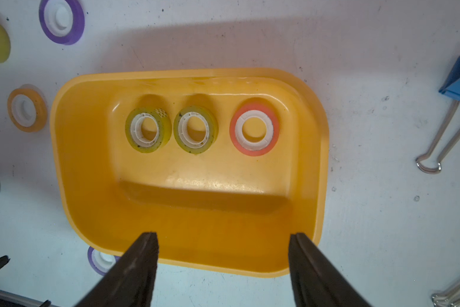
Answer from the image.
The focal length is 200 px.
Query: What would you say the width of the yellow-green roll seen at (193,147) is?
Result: 4.8 centimetres.
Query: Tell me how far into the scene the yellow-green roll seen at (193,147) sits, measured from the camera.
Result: 21.5 centimetres.
